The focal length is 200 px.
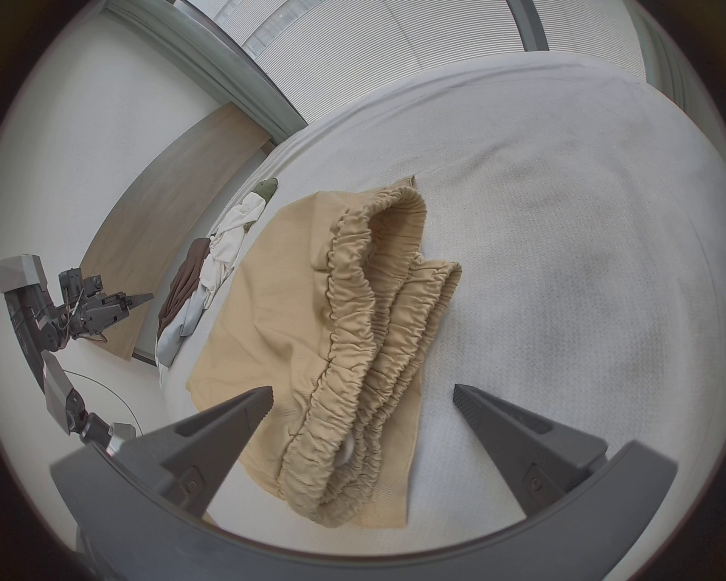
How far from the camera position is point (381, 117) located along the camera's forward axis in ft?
1.050

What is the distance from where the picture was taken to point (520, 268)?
3.51 inches

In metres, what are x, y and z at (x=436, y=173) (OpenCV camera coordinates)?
(0.068, -0.109, 0.159)

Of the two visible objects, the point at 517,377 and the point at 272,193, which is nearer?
the point at 517,377

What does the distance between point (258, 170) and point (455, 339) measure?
1225 millimetres

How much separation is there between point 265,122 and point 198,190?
628mm

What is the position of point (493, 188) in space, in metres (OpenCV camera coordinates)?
(0.097, -0.076, 0.119)

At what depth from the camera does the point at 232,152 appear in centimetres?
85.9

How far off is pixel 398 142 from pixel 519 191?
7.50 inches

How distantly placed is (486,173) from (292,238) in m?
0.174

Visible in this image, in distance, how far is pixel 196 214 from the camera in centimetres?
75.2

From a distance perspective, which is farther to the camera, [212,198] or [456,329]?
[212,198]

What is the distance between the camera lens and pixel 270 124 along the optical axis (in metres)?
0.941

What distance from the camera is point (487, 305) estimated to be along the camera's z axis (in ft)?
0.306

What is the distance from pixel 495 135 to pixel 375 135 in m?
0.212

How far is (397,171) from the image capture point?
0.191 metres

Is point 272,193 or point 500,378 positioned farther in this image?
point 272,193

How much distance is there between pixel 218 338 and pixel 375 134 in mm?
378

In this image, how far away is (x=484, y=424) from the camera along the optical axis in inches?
2.36

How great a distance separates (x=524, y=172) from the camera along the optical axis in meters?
0.107

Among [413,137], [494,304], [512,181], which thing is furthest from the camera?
[413,137]

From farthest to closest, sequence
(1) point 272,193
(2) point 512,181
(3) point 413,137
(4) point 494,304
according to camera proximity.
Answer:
(1) point 272,193, (3) point 413,137, (2) point 512,181, (4) point 494,304

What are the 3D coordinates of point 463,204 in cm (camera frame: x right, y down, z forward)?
(7.5, -6.4, 12.9)
